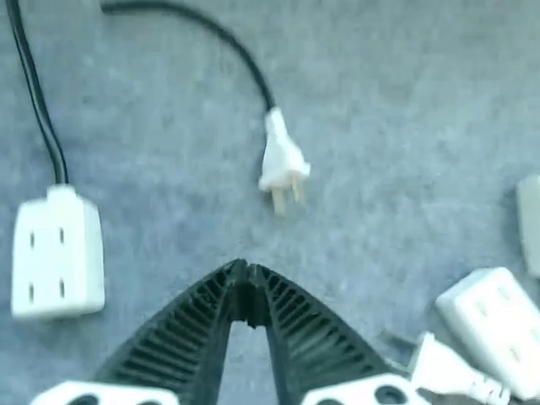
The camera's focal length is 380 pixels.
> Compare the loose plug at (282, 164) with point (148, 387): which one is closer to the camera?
point (148, 387)
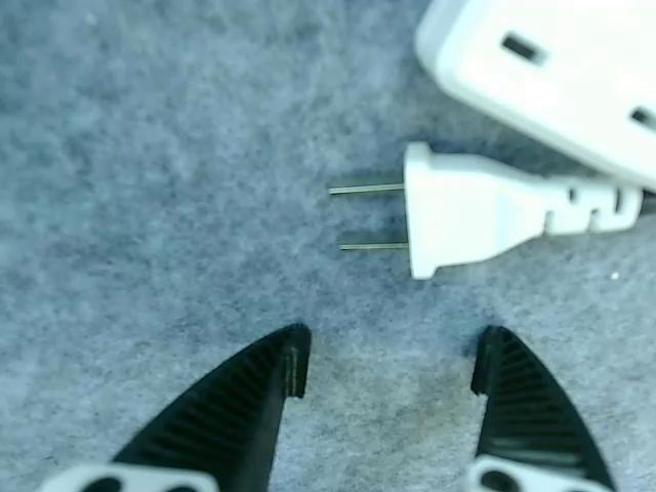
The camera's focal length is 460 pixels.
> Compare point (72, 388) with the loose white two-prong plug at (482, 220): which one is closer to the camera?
the loose white two-prong plug at (482, 220)
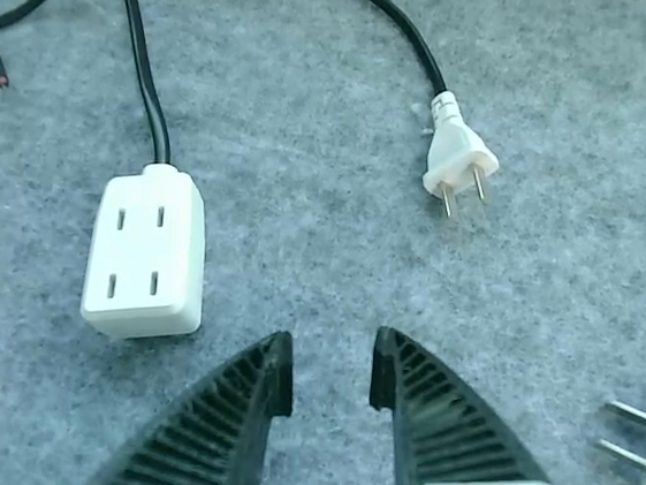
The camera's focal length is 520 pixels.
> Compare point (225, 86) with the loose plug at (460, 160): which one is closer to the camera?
the loose plug at (460, 160)
